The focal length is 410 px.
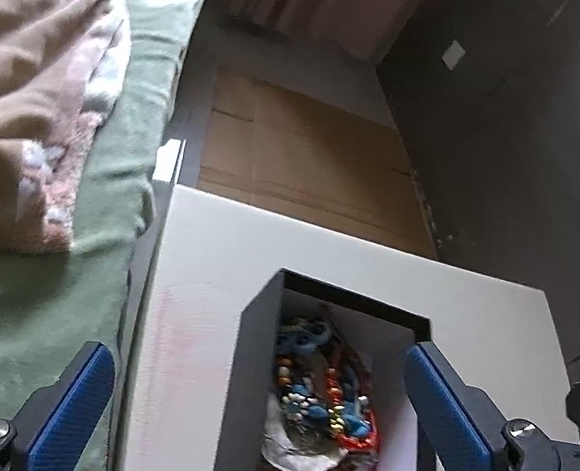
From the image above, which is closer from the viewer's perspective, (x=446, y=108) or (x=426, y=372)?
(x=426, y=372)

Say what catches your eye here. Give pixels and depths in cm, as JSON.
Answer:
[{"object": "box", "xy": [246, 401], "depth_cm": 18.3}]

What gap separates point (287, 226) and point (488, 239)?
81.7 centimetres

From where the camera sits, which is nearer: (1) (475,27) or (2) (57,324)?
(2) (57,324)

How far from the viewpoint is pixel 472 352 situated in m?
0.321

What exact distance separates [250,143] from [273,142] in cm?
6.9

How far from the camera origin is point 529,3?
87.7 centimetres

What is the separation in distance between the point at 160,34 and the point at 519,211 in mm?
855

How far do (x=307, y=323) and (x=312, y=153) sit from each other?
3.128 ft

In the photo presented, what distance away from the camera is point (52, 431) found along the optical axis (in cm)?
6.7

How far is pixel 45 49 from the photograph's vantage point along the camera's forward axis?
259 millimetres

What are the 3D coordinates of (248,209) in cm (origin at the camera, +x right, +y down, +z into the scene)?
(-3.0, -1.9, 29.9)

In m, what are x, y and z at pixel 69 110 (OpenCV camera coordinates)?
(-0.159, -0.092, 0.253)

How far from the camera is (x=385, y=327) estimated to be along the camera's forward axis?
0.238 m

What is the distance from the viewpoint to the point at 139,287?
27.9 centimetres

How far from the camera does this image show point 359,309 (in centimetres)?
22.6

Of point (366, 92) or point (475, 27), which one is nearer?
point (475, 27)

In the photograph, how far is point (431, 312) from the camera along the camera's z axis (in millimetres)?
326
